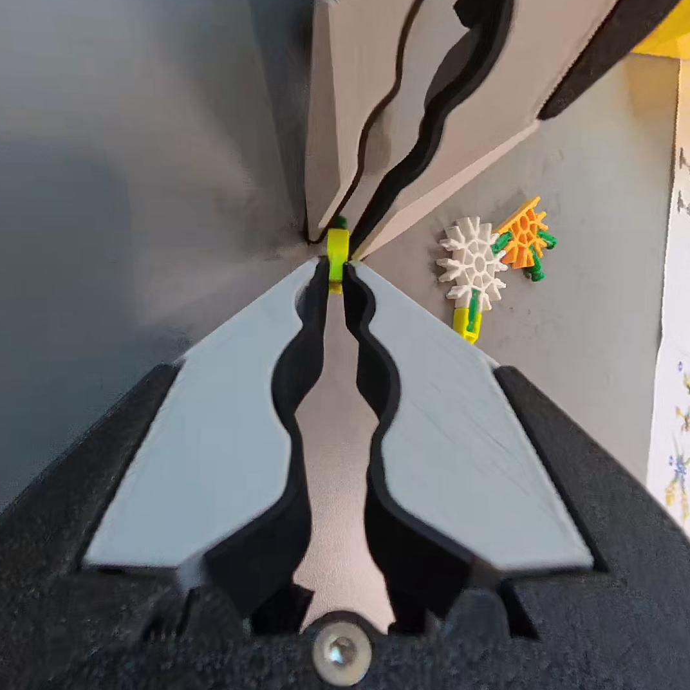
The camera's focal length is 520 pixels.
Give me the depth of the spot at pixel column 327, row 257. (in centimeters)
Approximately 14.8 cm
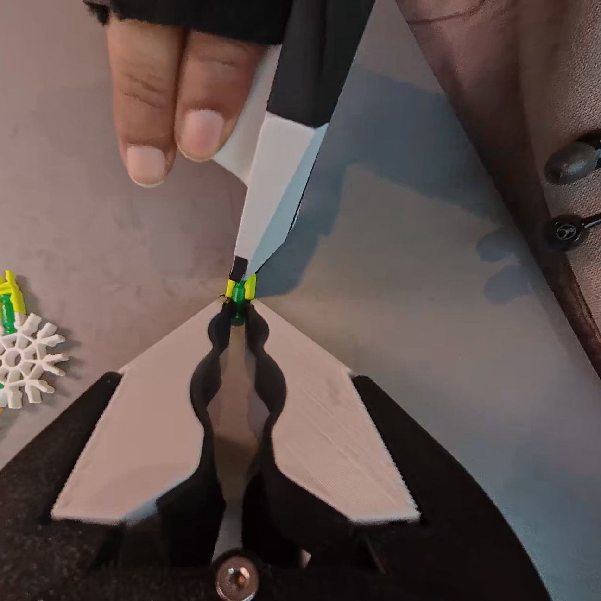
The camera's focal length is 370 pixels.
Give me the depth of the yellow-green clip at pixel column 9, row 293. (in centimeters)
Approximately 13.6 cm
